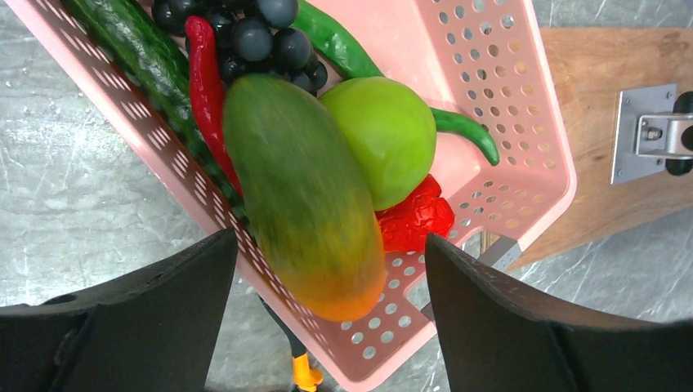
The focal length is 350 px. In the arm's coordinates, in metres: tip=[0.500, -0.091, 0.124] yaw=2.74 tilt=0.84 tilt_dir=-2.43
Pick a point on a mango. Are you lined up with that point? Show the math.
Mango: at (302, 196)
Where the gripper would land if lowered vertically: (331, 239)
Error right in the picture: about -0.014 m
Error up in the picture: about 0.019 m
Picture right, in the arm's axes = (cos(yaw), sin(yaw)) = (cos(2.74), sin(2.74)) = (-0.920, 0.391)
Picture up, in the arm's axes = (-sin(yaw), cos(yaw)) = (-0.391, -0.920)
Move = error right * picture right + error up * picture up = -0.014 * (-0.920, 0.391) + 0.019 * (-0.391, -0.920) = (0.005, -0.023) m
Target = tip + move = (0.500, -0.091) + (0.005, -0.023) = (0.505, -0.114) m
Distance to move = sqrt(0.005^2 + (-0.023)^2) = 0.024 m
Lined up (within 0.02 m)? 0.024 >= 0.02, so no
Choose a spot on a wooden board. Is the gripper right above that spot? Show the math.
Wooden board: at (605, 73)
Where the gripper would land if lowered vertically: (331, 239)
Error right in the picture: about 0.327 m
Error up in the picture: about 0.111 m
Picture right, in the arm's axes = (cos(yaw), sin(yaw)) = (cos(2.74), sin(2.74)) = (-0.920, 0.391)
Picture up, in the arm's axes = (-sin(yaw), cos(yaw)) = (-0.391, -0.920)
Move = error right * picture right + error up * picture up = 0.327 * (-0.920, 0.391) + 0.111 * (-0.391, -0.920) = (-0.344, 0.026) m
Target = tip + move = (0.500, -0.091) + (-0.344, 0.026) = (0.156, -0.065) m
Distance to move = sqrt((-0.344)^2 + 0.026^2) = 0.345 m
Lined up (within 0.02 m)? 0.345 >= 0.02, so no
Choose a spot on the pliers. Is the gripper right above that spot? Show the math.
Pliers: at (305, 371)
Where the gripper would land if lowered vertically: (331, 239)
Error right in the picture: about 0.023 m (measured in the arm's xy plane; from this camera angle, the point appears left of the landing spot)
Error up in the picture: about -0.133 m
Picture right, in the arm's axes = (cos(yaw), sin(yaw)) = (cos(2.74), sin(2.74)) = (-0.920, 0.391)
Picture up, in the arm's axes = (-sin(yaw), cos(yaw)) = (-0.391, -0.920)
Move = error right * picture right + error up * picture up = 0.023 * (-0.920, 0.391) + (-0.133) * (-0.391, -0.920) = (0.031, 0.131) m
Target = tip + move = (0.500, -0.091) + (0.031, 0.131) = (0.531, 0.040) m
Distance to move = sqrt(0.031^2 + 0.131^2) = 0.135 m
Lined up (within 0.02 m)? 0.135 >= 0.02, so no
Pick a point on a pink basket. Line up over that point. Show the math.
Pink basket: at (506, 98)
Where the gripper would land if lowered vertically: (331, 239)
Error right in the picture: about 0.151 m
Error up in the picture: about 0.072 m
Picture right, in the arm's axes = (cos(yaw), sin(yaw)) = (cos(2.74), sin(2.74)) = (-0.920, 0.391)
Picture up, in the arm's axes = (-sin(yaw), cos(yaw)) = (-0.391, -0.920)
Move = error right * picture right + error up * picture up = 0.151 * (-0.920, 0.391) + 0.072 * (-0.391, -0.920) = (-0.167, -0.007) m
Target = tip + move = (0.500, -0.091) + (-0.167, -0.007) = (0.333, -0.098) m
Distance to move = sqrt((-0.167)^2 + (-0.007)^2) = 0.167 m
Lined up before the move (within 0.02 m)? 0.167 >= 0.02, so no
